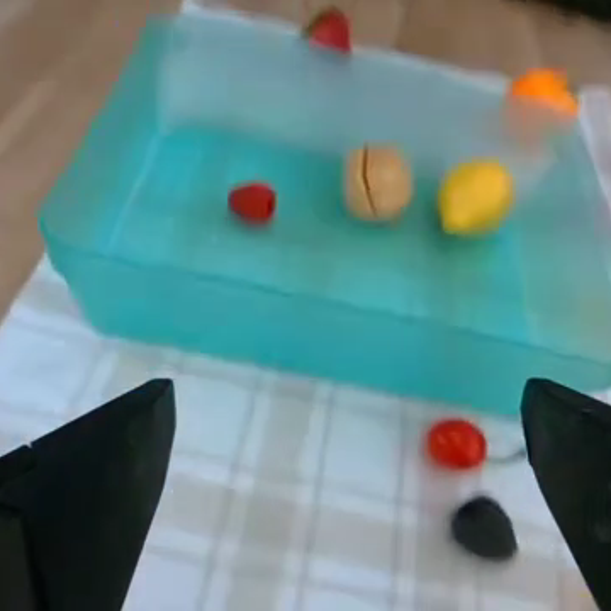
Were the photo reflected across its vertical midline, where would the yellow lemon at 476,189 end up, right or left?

Left

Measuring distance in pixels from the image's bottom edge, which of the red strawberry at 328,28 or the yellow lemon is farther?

The red strawberry

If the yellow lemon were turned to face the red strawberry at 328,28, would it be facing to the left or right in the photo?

Left

